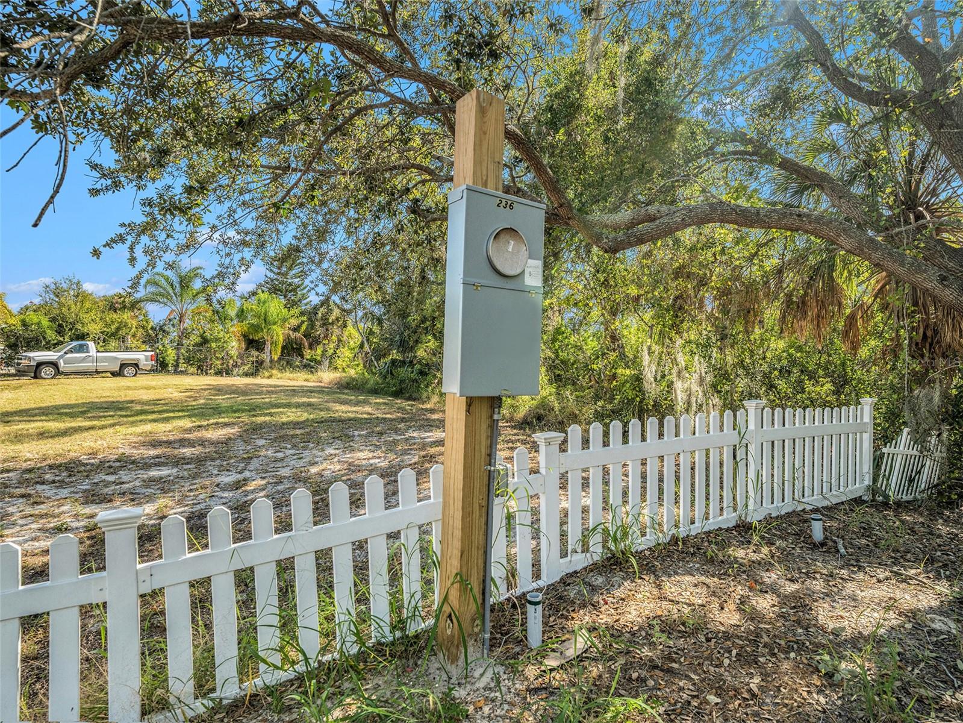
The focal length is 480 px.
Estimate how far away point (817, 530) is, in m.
3.27
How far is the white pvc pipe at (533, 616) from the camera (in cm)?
207.2
